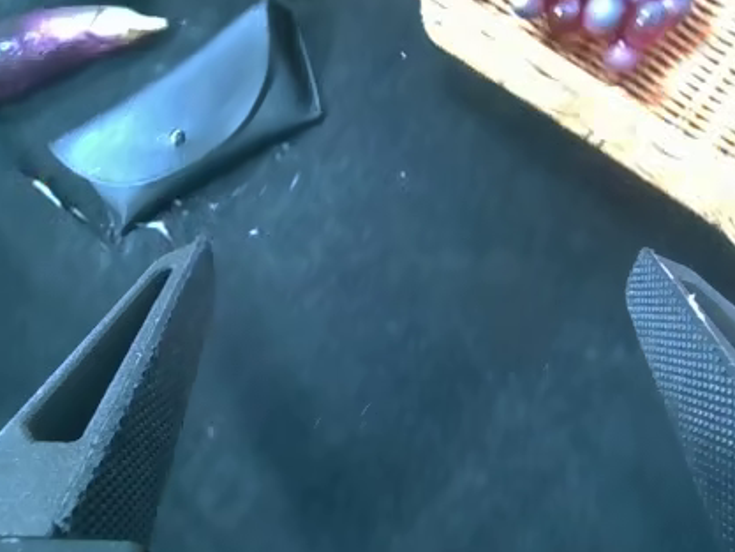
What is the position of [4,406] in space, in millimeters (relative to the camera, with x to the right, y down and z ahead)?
(-263, 95, 414)

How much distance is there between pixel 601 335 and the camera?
28.9 centimetres

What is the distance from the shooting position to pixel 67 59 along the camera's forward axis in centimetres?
39.8

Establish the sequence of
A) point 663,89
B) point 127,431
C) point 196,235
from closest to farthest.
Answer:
point 127,431
point 663,89
point 196,235

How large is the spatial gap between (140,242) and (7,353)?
0.139 meters

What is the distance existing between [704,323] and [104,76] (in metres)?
0.421

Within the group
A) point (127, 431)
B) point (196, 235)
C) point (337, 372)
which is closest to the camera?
point (127, 431)

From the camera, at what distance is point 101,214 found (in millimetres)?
398

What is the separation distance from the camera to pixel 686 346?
10.8cm

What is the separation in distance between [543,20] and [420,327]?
0.177m

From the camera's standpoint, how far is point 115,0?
1.353 ft

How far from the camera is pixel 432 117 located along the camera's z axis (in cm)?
33.0

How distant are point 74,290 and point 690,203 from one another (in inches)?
15.11

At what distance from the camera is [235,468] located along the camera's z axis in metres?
0.350

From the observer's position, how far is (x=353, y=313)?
0.335 metres

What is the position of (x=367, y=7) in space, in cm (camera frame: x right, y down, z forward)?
(0.0, -16.1, 34.9)

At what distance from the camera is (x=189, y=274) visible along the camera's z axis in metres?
0.109

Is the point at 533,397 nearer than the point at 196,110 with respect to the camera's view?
Yes

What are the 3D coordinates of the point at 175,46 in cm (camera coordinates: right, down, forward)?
(-13.0, -15.4, 39.2)

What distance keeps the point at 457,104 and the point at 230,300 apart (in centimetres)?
18.1

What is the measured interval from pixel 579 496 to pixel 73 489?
0.275 metres

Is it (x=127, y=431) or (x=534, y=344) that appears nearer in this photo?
(x=127, y=431)

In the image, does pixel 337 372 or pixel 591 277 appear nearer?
pixel 591 277
